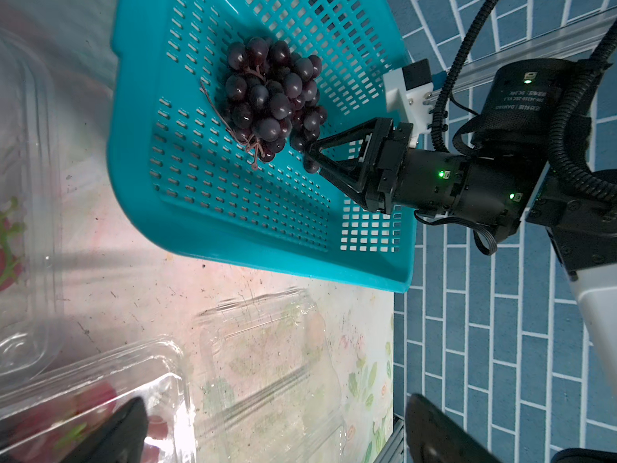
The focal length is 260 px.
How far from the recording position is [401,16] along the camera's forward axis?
0.463 meters

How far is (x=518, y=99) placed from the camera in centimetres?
22.5

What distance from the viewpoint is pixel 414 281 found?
0.669m

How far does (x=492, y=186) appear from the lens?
240 millimetres

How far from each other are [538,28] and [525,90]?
1.448 ft

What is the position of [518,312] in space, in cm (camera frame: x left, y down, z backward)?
(-40.1, 14.8, -55.4)

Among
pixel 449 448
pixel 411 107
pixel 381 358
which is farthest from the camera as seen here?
pixel 381 358

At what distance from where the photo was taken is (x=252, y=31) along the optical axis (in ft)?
0.883

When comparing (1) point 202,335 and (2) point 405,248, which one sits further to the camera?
(2) point 405,248

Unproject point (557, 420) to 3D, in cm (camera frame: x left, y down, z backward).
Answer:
(-44.8, 32.1, -51.7)

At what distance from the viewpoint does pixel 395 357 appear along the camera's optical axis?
688 mm

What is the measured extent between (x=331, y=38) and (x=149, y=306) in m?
0.307

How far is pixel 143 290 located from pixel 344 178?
0.192 meters

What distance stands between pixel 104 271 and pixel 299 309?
22.6 centimetres

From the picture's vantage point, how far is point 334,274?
0.203 metres

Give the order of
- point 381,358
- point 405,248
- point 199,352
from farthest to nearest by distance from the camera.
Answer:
1. point 381,358
2. point 405,248
3. point 199,352

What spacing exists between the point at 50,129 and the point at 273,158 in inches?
7.23

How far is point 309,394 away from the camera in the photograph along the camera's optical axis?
35.2 centimetres

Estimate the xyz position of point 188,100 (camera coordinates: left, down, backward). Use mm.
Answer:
(102, -102, -217)

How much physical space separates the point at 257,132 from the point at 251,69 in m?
0.058

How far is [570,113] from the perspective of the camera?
20.8cm

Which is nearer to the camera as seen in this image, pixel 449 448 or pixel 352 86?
pixel 449 448

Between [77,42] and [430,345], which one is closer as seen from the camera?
[77,42]
